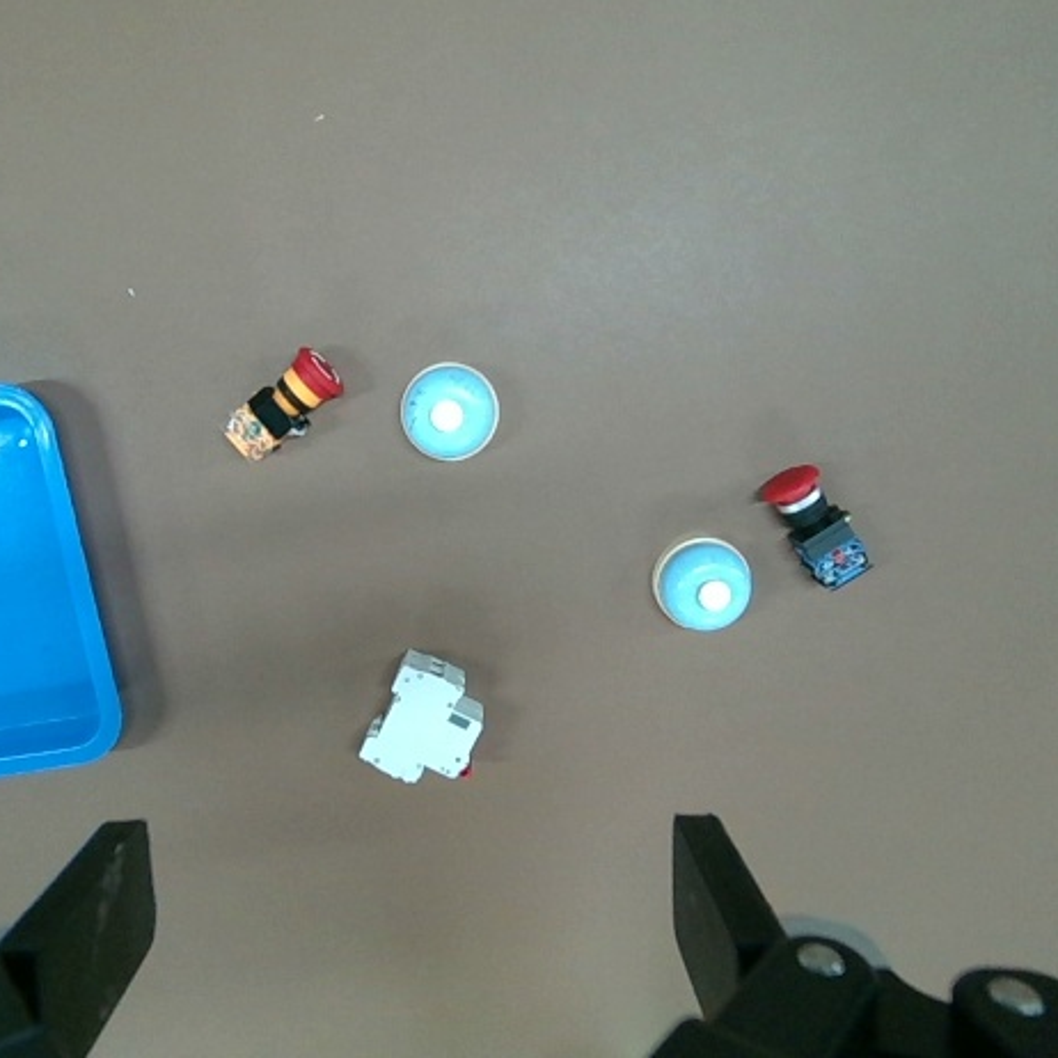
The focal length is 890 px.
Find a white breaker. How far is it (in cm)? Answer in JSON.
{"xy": [424, 722], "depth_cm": 59.2}
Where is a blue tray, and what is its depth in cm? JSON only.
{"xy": [79, 624], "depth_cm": 58.8}
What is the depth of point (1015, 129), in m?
0.55
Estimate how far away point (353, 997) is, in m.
0.67
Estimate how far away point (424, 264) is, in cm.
57.5
